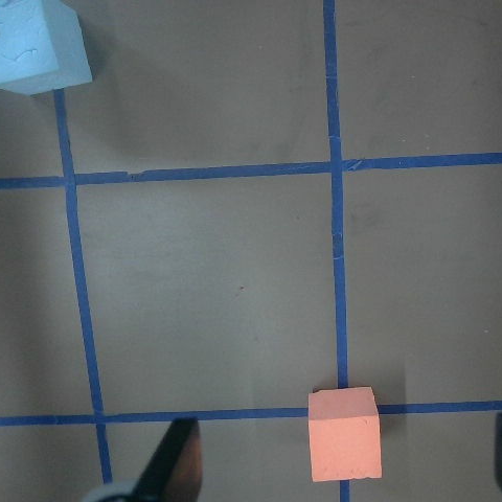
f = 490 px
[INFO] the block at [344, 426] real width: 0.06 m
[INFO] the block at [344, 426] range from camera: 0.42 m
